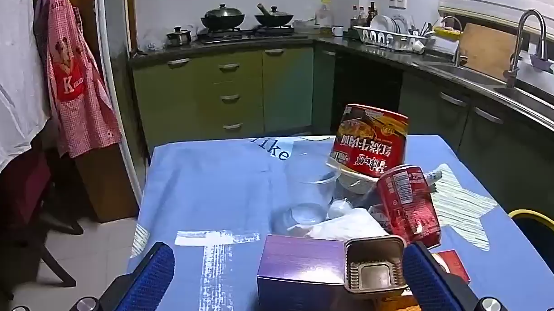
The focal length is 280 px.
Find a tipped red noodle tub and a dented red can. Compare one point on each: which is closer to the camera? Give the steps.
Tipped red noodle tub: at (370, 140), depth: about 39.7 cm
Dented red can: at (409, 206), depth: about 31.2 cm
Compare the depths: 31.2 < 39.7
Closer: dented red can
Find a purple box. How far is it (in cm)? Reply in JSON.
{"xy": [300, 274], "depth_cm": 23.5}
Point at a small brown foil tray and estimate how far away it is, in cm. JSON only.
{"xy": [373, 269], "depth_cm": 28.7}
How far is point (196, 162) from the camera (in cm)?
52.6
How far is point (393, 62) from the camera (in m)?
1.25
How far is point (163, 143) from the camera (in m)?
1.82
